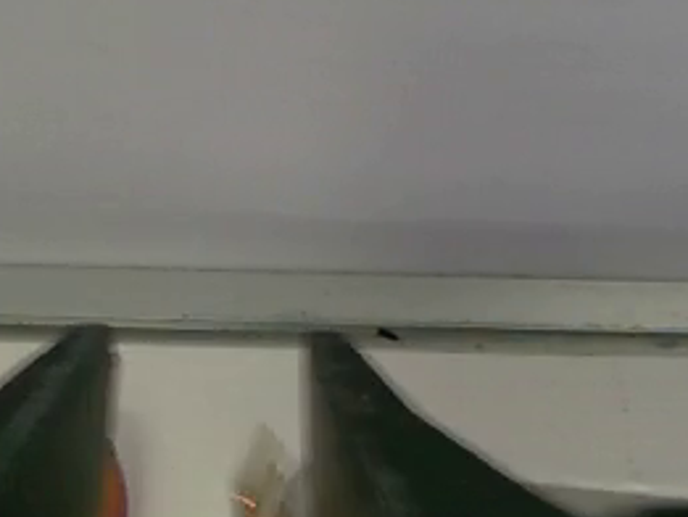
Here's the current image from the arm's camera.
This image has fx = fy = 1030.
Does the point at (x=122, y=188) lie beyond 800 millimetres of the camera?
Nope.
What's the range from the camera to the point at (x=162, y=164) in mm? Leave out the unit.
314
What's the distance from my viewpoint to the point at (x=670, y=217) in mm? Leave out the unit.
339
How far back from the lens is the point at (x=425, y=98) in mm? Leave out the unit.
284
How far back from the lens is the point at (x=665, y=151) in mm? Leave out the unit.
306
What's the distance from my viewpoint to the point at (x=341, y=391) in mm? Leave out the unit.
116
